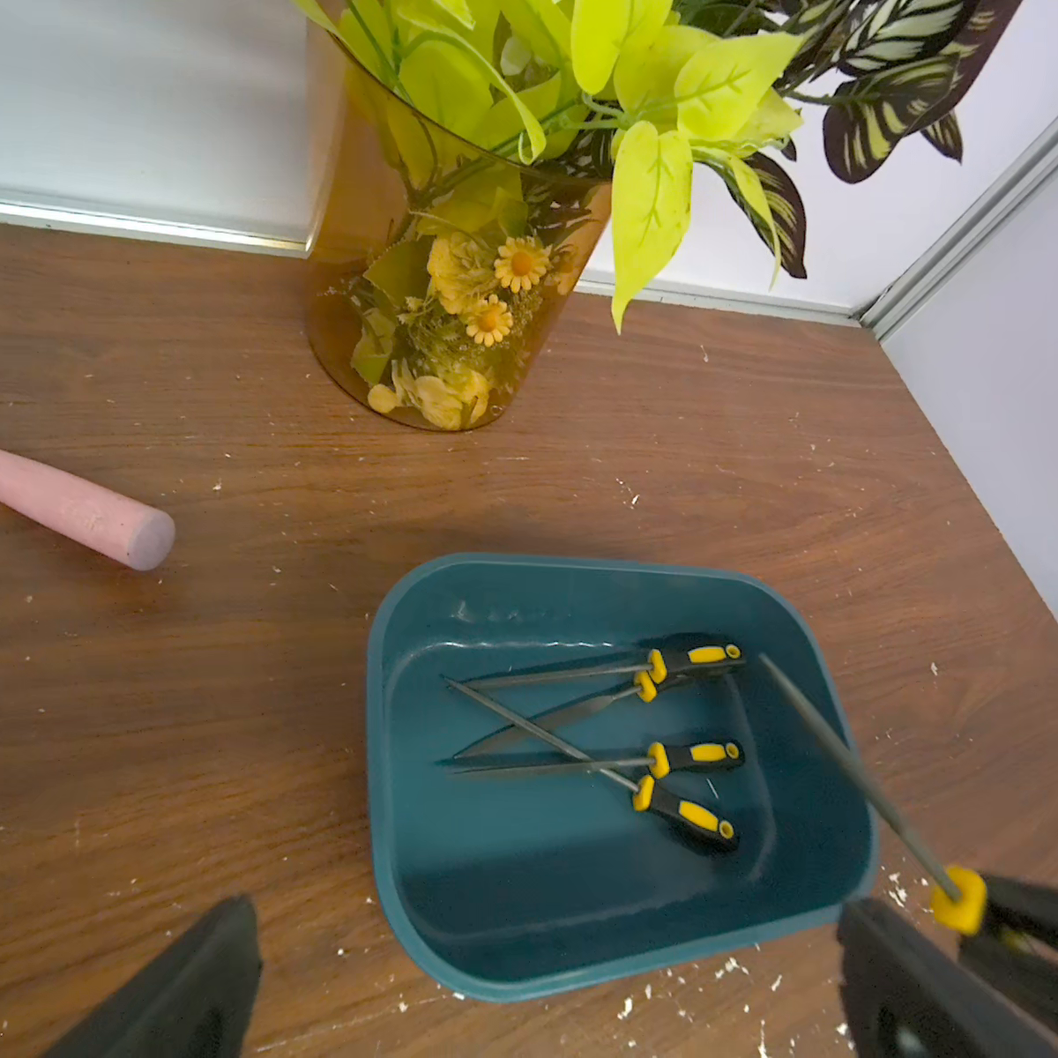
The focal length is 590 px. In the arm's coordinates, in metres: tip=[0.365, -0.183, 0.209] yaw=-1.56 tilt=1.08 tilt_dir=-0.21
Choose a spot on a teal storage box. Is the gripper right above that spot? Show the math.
Teal storage box: pixel (542, 890)
Going straight down, the gripper lands at: (359, 955)
Gap right in the picture ~ 0.080 m
Gap up in the picture ~ 0.026 m
Picture right, in the arm's axes = (cos(yaw), sin(yaw)) = (cos(-1.56), sin(-1.56)) = (0.011, -1.000)
Picture up, in the arm's axes = (-sin(yaw), cos(yaw)) = (1.000, 0.011)
Move = gap right * picture right + gap up * picture up = 0.080 * (0.011, -1.000) + 0.026 * (1.000, 0.011) = (0.027, -0.080) m
Target = tip + move = (0.365, -0.183) + (0.027, -0.080) = (0.392, -0.263) m
Length of the move = sqrt(0.027**2 + (-0.080)**2) = 0.084 m
Lined up (within 0.02 m)? 0.084 >= 0.02, so no
